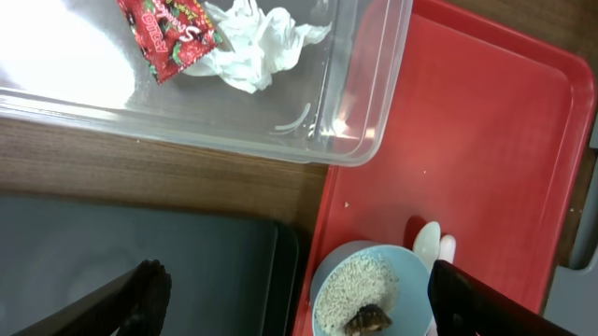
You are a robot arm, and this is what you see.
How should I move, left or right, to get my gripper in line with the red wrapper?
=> left
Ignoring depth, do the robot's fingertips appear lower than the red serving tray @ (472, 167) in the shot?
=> yes
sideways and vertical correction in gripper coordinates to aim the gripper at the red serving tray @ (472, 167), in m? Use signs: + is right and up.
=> (0.187, -0.070)
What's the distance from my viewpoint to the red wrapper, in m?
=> 0.210
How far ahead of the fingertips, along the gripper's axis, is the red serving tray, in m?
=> 0.223
